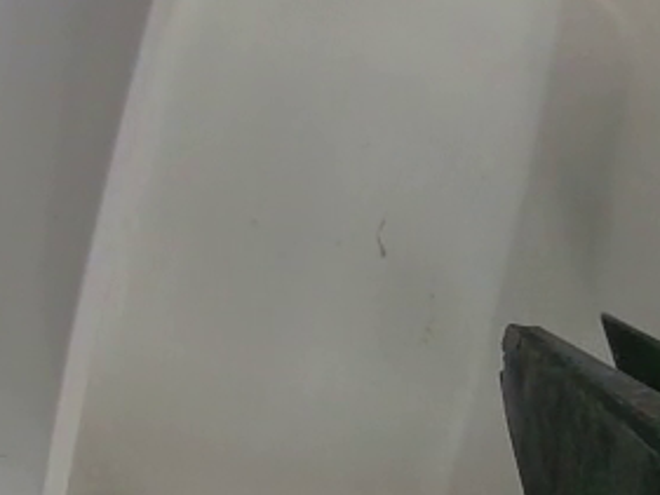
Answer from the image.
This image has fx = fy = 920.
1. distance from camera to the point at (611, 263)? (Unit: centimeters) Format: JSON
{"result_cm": 46.4}
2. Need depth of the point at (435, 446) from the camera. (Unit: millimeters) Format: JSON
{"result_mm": 439}
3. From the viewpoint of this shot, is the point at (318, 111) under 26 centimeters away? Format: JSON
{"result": false}
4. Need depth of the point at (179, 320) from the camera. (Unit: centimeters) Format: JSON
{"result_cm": 39.1}
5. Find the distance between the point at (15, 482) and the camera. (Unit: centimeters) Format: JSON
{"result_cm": 37.0}
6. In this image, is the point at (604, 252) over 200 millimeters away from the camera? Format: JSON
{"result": true}
